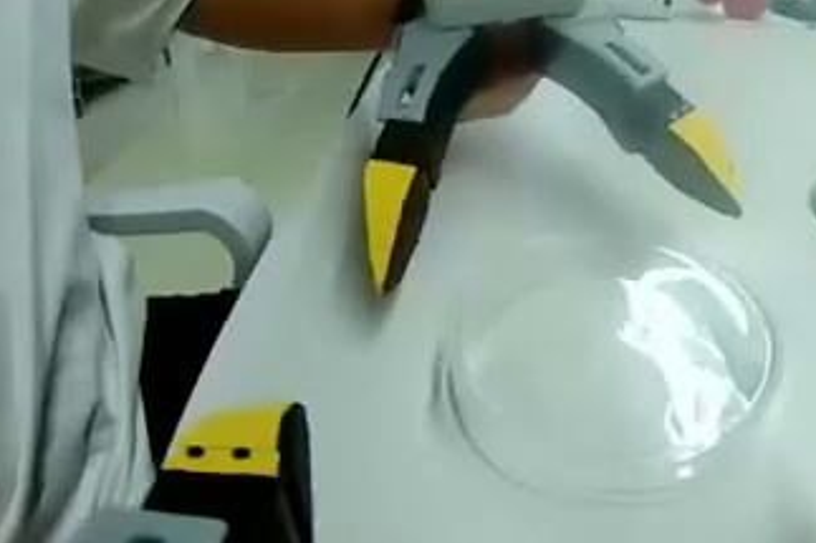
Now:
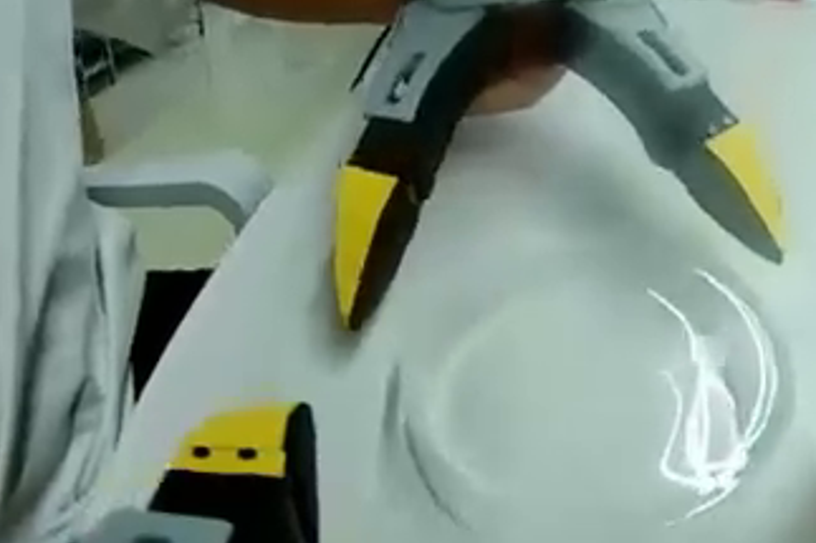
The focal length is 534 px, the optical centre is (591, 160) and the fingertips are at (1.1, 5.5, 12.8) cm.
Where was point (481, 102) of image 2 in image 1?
[469, 108]
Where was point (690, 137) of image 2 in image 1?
[655, 124]
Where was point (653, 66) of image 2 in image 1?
[620, 71]
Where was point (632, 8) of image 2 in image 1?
[599, 23]
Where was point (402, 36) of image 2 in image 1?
[403, 52]
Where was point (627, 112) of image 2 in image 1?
[598, 108]
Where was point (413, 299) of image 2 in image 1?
[428, 290]
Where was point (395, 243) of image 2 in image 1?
[412, 229]
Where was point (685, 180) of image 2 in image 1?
[652, 160]
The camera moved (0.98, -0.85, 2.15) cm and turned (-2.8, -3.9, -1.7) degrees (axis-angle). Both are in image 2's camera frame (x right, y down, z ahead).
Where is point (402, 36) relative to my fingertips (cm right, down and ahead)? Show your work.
In image 1: (403, 52)
Lens distortion: small
With the camera's turn undone = (403, 52) rotated by (2.8, 3.9, 1.7) degrees = (445, 22)
Disparity in x = 445 − 402 = 43 px
Pixels from centre = 445 − 591 = -146 px
Depth = (focal length × move right − pixels from centre × move ahead) ÷ disparity = (534 × 0.98 − (-146) × 2.15) ÷ 43 = (523.32 − (-313.9)) ÷ 43 = 837.22 ÷ 43 = 19.5 cm
Right of the camera ≈ -7.3 cm
Down from the camera ≈ -4.9 cm
From the fingertips = (right, down, depth) − fingertips = (-7.3, -4.9, 19.5) − (1.1, 5.5, 12.8) = (-8.4, -10.4, 6.7) cm
Between the fingers? no
